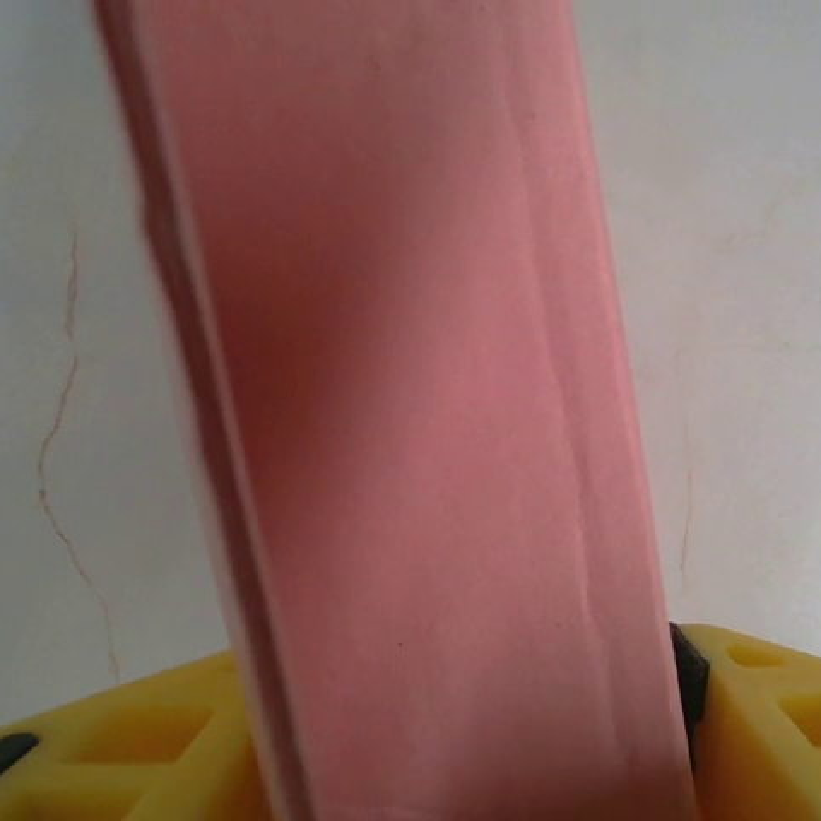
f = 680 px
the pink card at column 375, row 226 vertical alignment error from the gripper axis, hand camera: 6.2 cm up
